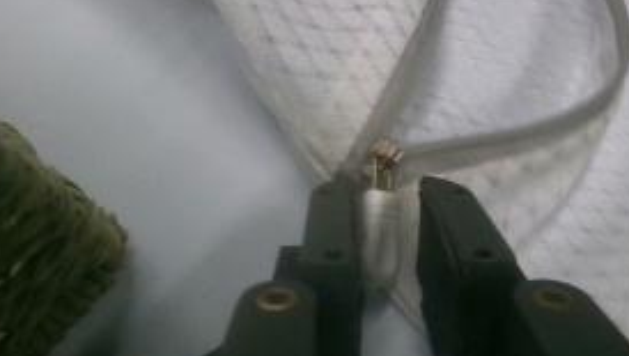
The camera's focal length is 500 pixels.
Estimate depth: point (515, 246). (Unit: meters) About 0.098 meters
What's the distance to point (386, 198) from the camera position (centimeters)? About 9.4 centimeters
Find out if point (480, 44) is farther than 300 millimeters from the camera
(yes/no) No
